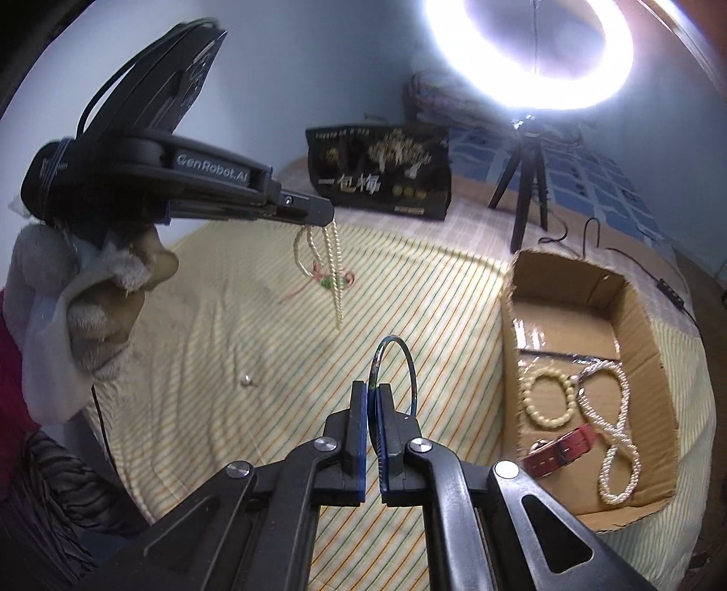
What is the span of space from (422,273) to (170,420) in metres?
0.344

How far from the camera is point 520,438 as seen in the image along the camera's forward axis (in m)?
0.145

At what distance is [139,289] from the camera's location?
109mm

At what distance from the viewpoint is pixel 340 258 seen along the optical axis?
36.8 centimetres

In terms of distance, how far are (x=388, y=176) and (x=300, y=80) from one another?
438 millimetres

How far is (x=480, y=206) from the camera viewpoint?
0.441 metres

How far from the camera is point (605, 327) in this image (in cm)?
24.5

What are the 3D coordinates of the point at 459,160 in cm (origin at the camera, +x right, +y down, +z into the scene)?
(24.5, -40.6, 62.1)

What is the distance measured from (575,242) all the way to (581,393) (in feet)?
0.967

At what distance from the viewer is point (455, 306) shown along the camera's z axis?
11.76 inches

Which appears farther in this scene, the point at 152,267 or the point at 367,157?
the point at 367,157

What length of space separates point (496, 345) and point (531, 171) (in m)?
0.253

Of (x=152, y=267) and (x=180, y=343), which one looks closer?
(x=152, y=267)

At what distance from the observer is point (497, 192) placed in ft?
1.330

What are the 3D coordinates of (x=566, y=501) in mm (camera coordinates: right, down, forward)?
(168, 155, 148)

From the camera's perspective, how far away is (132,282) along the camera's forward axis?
0.098m

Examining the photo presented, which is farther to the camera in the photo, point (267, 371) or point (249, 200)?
point (267, 371)

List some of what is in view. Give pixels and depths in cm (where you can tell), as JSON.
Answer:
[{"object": "pearl bracelet", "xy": [547, 399]}, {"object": "red strap", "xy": [561, 447], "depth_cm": 13.5}, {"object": "cardboard box", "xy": [636, 318]}, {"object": "thin dark bangle", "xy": [395, 368]}, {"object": "cream bead strand", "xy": [331, 263]}, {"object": "long pearl rope", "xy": [620, 437]}]
